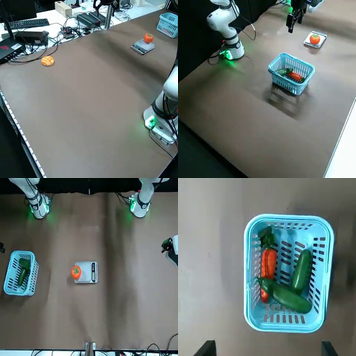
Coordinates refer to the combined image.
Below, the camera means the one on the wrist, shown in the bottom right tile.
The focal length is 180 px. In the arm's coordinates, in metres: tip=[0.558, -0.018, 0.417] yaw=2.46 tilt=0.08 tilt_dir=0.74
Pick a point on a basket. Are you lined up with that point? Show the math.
Basket: pixel (288, 273)
Going straight down, the gripper lands at: (278, 271)
Error right in the picture ≈ 0.031 m
Error up in the picture ≈ -0.005 m
Picture right, in the arm's axes = (cos(yaw), sin(yaw)) = (cos(2.46), sin(2.46)) = (-0.777, 0.630)
Picture up, in the arm's axes = (-sin(yaw), cos(yaw)) = (-0.630, -0.777)
Move = error right × picture right + error up × picture up = 0.031 × (-0.777, 0.630) + (-0.005) × (-0.630, -0.777) = (-0.021, 0.023) m
Goal = tip + move = (0.558, -0.018) + (-0.021, 0.023) = (0.537, 0.005) m
Distance to move = √((-0.021)² + 0.023²) = 0.031 m
Lined up (within 0.02 m)? 0.031 ≥ 0.02, so no
